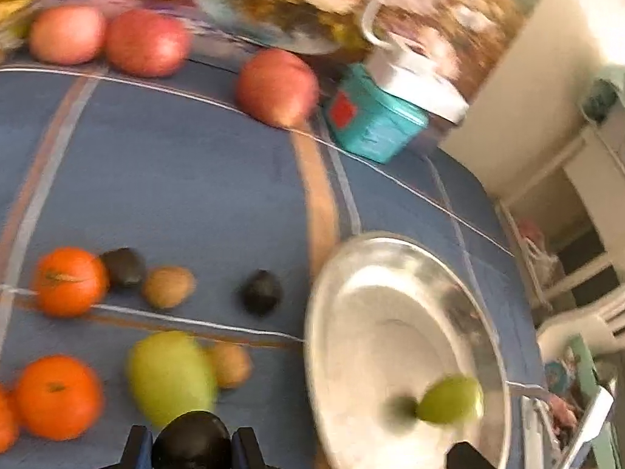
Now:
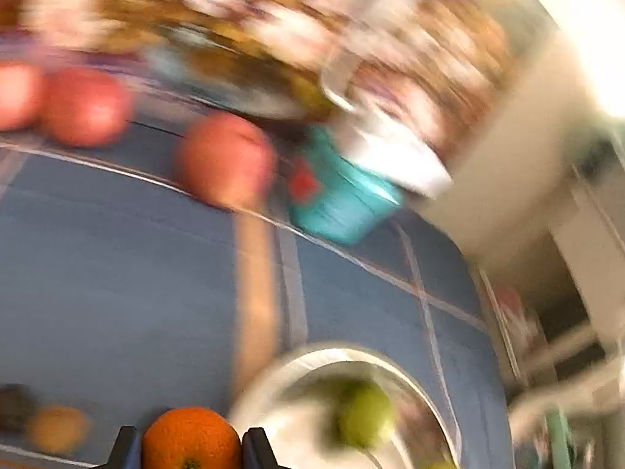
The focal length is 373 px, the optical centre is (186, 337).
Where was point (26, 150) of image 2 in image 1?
[96, 77]
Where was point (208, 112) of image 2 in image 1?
[256, 50]
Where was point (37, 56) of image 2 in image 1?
[97, 1]
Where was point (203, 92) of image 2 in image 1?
[250, 33]
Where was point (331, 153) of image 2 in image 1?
[368, 83]
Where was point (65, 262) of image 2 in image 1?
[153, 159]
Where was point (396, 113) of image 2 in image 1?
[421, 51]
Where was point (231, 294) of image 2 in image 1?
[297, 190]
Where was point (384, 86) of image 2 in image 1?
[407, 30]
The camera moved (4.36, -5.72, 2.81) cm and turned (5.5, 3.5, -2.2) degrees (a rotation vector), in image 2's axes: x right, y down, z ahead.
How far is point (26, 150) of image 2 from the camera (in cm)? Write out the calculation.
In image 1: (96, 77)
Lens distortion: too large to triangulate
Depth by eye ≈ 26.1 cm
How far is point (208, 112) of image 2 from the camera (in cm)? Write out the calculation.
In image 1: (256, 50)
Lens distortion: too large to triangulate
Depth by eye ≈ 31.7 cm
